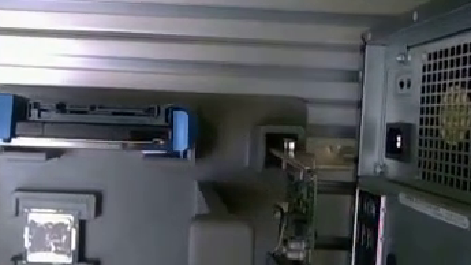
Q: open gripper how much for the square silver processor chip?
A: 0.036 m
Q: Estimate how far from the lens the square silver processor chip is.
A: 0.361 m
